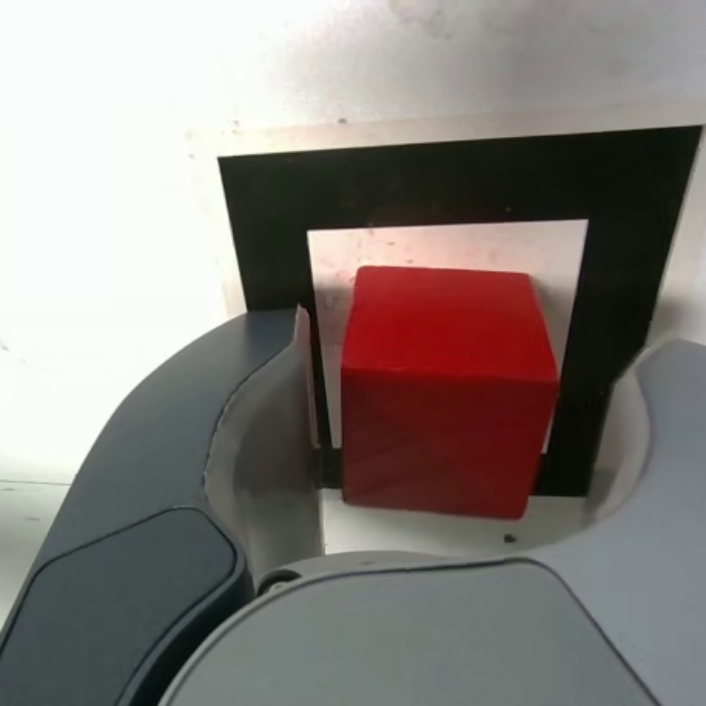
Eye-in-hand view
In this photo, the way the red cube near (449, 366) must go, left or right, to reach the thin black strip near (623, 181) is right.
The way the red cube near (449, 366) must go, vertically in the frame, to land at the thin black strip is up.
